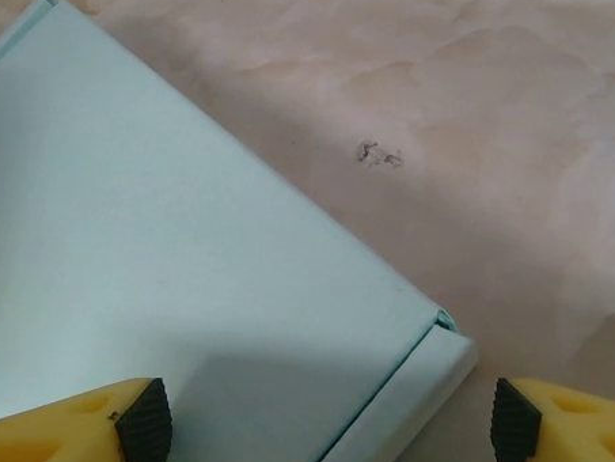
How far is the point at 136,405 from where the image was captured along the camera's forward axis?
0.082 metres

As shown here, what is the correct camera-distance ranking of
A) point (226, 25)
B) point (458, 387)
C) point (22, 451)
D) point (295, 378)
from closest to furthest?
point (22, 451), point (295, 378), point (458, 387), point (226, 25)

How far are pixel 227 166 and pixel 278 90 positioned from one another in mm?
64

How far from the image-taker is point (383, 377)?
0.303 feet

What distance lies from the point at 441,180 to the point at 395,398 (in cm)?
6.8

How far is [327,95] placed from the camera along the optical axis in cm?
16.2

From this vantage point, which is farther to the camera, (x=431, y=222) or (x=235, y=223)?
(x=431, y=222)

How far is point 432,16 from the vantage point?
158mm

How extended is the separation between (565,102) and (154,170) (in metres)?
0.105

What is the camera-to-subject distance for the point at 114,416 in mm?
78

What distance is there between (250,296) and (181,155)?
0.037 meters

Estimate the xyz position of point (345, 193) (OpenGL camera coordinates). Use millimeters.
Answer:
(11, 11, -149)

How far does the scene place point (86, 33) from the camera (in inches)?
5.67

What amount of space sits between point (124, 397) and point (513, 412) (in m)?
0.061

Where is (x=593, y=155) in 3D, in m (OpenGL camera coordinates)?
(0.071, 0.019, -0.129)

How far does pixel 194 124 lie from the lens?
121mm

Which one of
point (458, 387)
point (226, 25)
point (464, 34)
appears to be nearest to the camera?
point (458, 387)

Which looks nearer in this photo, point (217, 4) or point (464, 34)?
point (464, 34)

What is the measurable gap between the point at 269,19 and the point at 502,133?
3.55 inches

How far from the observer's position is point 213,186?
0.113 metres

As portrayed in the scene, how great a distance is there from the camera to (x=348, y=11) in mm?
170

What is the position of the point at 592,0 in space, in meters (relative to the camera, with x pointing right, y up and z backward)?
(0.080, 0.064, -0.142)

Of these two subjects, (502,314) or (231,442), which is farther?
(502,314)
